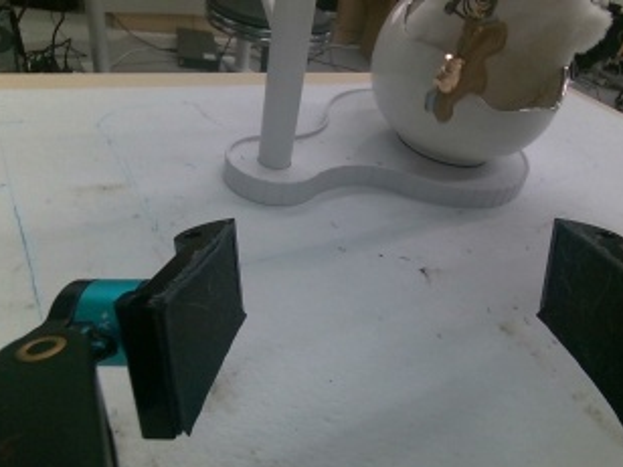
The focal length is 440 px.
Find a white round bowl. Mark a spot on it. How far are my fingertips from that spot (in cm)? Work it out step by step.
Where the fingertips would meet: pixel (391, 271), depth ~ 11.4 cm
White round bowl: pixel (462, 112), depth ~ 27.1 cm
Ahead = object depth - fingertip depth = 27.1 - 11.4 = 15.7 cm
Right of the fingertips ~ 5.7 cm
Down from the fingertips ~ -8.8 cm
Distance = sqrt(ahead**2 + right**2 + down**2) = sqrt(15.7**2 + 5.7**2 + (-8.8)**2) = 18.9 cm
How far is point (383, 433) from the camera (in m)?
0.17
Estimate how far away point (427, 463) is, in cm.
15.9
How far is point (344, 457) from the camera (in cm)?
15.4
